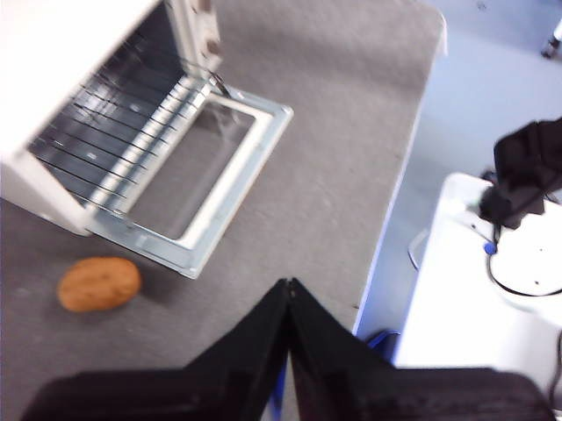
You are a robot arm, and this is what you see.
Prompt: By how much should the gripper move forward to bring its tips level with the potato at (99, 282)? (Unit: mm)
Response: 310 millimetres

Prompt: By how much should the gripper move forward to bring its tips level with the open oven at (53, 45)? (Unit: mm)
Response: 356 millimetres

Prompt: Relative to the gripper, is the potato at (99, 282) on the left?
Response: yes

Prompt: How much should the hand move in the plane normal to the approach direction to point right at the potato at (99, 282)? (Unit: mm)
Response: left 224 millimetres, down 175 millimetres

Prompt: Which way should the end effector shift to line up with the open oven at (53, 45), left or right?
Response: left

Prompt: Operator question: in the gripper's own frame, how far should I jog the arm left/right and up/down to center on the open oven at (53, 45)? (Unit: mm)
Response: left 251 millimetres, up 88 millimetres

